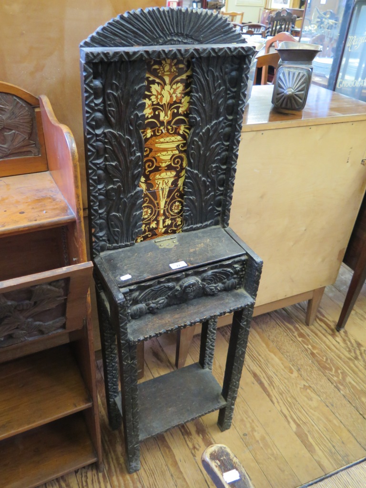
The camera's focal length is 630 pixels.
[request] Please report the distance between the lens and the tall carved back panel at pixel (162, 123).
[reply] about 214.6 centimetres
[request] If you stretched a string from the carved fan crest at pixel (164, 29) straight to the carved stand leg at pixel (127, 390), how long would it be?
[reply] about 124.7 centimetres
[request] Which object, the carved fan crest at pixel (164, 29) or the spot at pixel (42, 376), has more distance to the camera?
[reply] the spot at pixel (42, 376)
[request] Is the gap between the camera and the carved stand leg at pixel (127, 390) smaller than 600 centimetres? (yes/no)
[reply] yes
